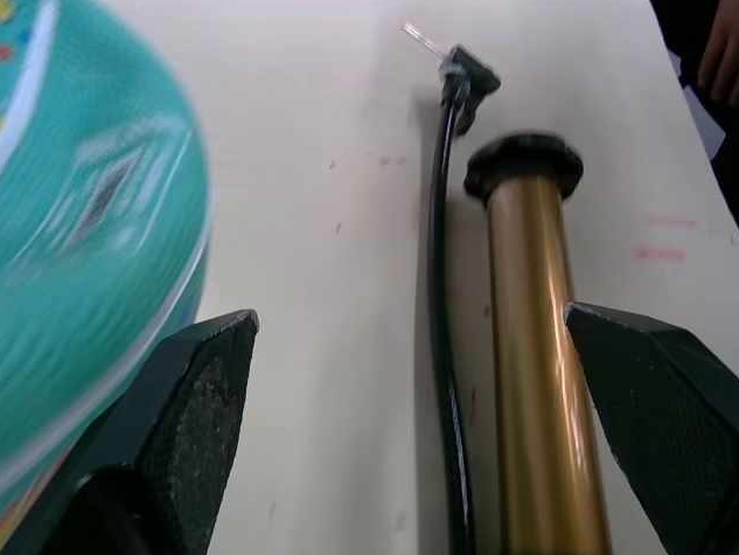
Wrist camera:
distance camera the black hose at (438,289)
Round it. 18 cm
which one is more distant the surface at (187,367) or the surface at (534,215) The surface at (534,215)
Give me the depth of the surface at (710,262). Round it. 19 cm
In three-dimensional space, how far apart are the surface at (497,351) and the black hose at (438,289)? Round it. 4 cm
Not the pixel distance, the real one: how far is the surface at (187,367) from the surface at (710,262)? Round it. 21 cm
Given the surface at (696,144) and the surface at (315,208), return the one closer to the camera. The surface at (315,208)
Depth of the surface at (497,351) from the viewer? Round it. 16 cm
